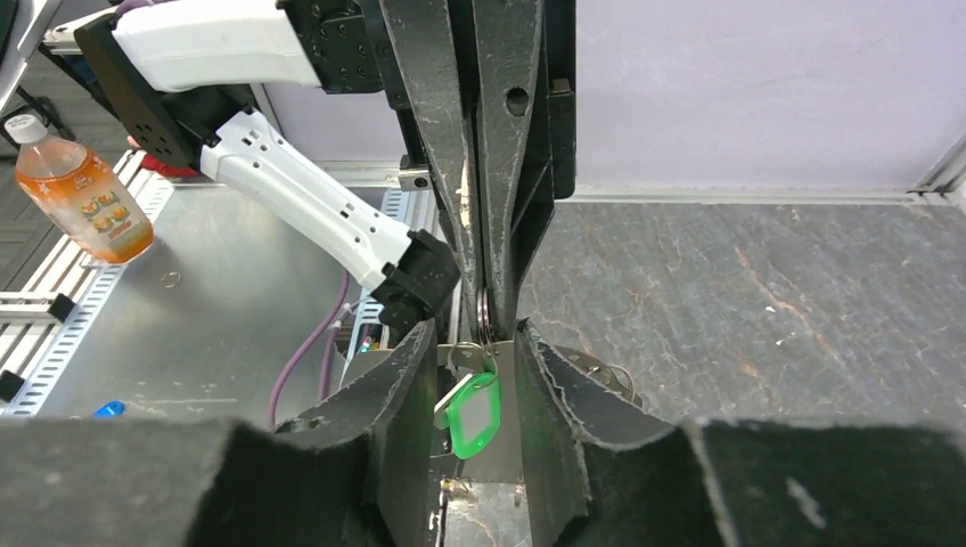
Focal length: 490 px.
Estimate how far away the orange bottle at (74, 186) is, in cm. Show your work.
True size ~ 8.8 cm
Endpoints: (45, 214), (102, 161)
Apparent size = sqrt((102 - 45)**2 + (214 - 161)**2) = 78 px
Depth = focal length * true size / apparent size = 490 * 8.8 / 78 = 55.3 cm
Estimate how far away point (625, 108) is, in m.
0.692
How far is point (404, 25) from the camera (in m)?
0.153
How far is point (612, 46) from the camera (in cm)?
62.2
